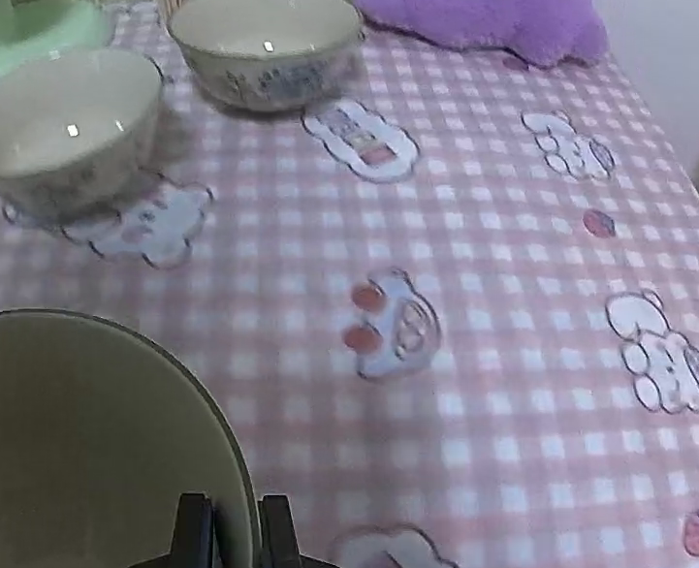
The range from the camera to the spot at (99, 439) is 13 cm.
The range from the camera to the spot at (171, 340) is 28 cm.
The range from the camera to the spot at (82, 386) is 13 cm.
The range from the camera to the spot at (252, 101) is 37 cm.
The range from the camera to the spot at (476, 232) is 35 cm.
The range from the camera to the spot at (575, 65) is 51 cm.
